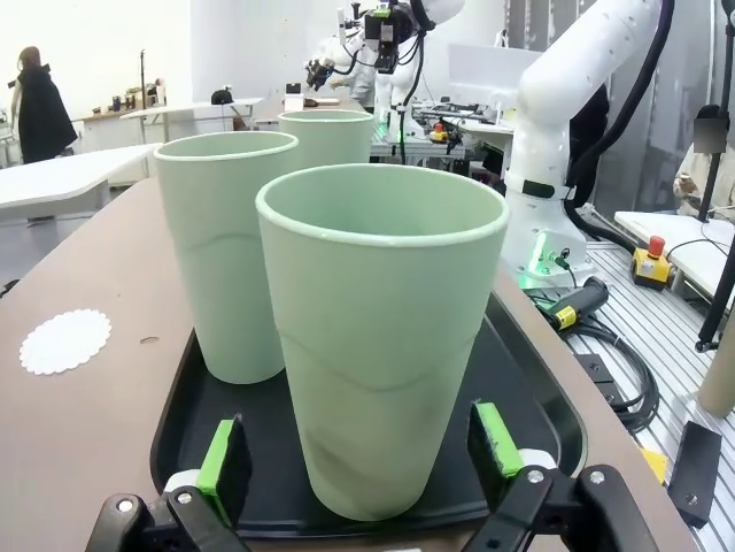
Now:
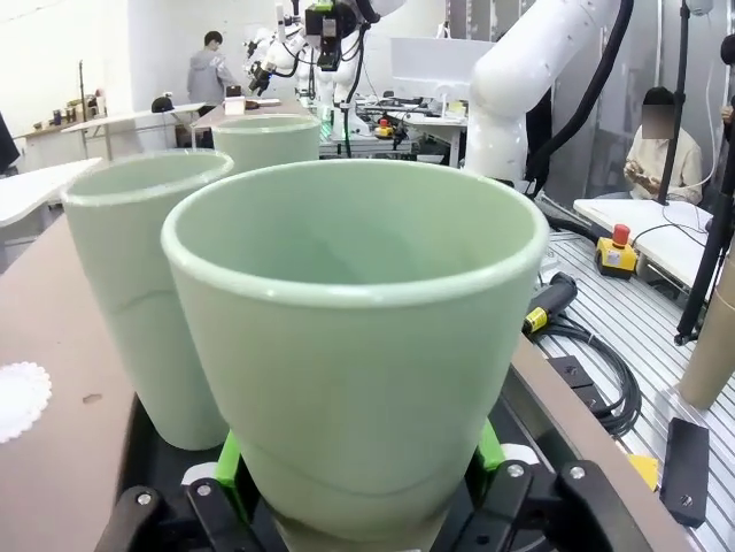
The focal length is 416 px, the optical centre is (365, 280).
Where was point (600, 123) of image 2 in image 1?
[651, 140]
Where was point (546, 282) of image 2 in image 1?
[579, 285]
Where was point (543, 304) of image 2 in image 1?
[574, 304]
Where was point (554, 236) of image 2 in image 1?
[592, 245]
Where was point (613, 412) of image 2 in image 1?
[630, 408]
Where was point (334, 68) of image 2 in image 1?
[390, 71]
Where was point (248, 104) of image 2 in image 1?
[307, 101]
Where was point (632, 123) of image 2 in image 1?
[684, 142]
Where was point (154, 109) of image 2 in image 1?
[213, 101]
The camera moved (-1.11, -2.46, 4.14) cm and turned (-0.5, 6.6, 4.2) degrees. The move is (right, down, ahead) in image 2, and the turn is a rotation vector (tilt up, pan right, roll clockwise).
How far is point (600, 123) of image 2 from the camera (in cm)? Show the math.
Match in image 1: (651, 140)
Lens distortion: too large to triangulate
Depth by eye: about 295.1 cm
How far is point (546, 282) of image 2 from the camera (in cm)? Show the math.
Match in image 1: (579, 285)
Lens distortion: too large to triangulate
Depth by eye: about 67.6 cm
